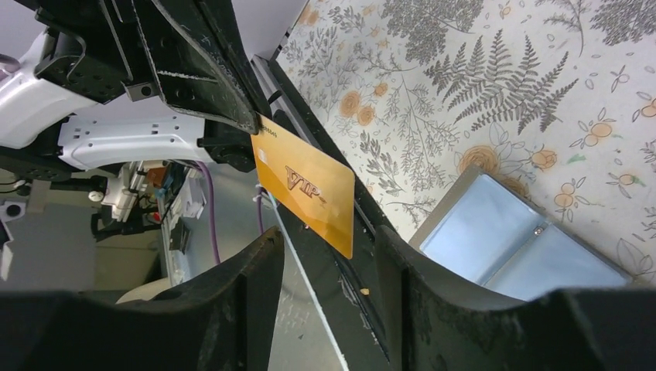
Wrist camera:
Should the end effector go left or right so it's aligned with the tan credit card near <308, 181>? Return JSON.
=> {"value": "left"}
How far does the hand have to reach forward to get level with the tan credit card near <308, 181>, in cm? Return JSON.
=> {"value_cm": 2.6}
